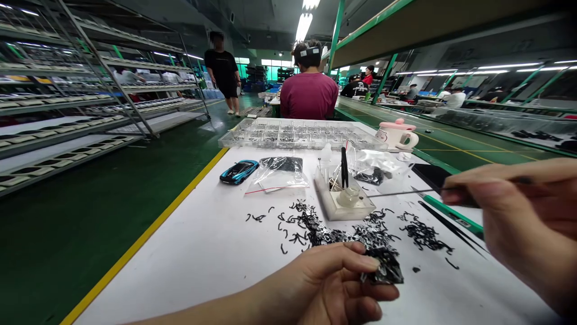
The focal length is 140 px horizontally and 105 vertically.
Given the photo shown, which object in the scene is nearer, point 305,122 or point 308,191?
point 308,191

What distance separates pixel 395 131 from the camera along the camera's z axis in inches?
18.41

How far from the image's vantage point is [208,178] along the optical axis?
0.974 ft

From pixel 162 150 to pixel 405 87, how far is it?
29.755ft

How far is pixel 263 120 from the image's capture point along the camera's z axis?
0.656m

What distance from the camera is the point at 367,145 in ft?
1.521

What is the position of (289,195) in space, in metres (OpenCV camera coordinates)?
(-0.009, 0.083, 0.267)

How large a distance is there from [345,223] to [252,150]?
13.21 inches

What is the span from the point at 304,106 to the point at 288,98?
0.136 metres

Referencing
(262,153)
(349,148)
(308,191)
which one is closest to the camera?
(308,191)

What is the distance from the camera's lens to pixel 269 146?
0.436 metres

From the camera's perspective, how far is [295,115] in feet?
3.496

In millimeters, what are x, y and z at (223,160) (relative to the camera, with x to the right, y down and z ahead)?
(-182, -5, 369)

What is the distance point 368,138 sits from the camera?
0.530 m

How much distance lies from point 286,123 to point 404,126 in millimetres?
446

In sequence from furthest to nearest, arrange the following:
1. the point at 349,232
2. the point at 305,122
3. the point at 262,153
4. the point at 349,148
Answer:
the point at 305,122
the point at 262,153
the point at 349,148
the point at 349,232

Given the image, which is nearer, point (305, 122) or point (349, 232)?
point (349, 232)

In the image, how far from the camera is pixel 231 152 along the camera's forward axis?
40.7cm

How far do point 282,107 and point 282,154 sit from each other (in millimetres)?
874

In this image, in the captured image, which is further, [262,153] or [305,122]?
[305,122]

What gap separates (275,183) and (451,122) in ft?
4.570

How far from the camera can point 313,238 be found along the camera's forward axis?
0.642ft

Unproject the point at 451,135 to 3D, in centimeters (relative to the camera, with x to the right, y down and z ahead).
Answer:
(82.2, -18.3, 74.7)
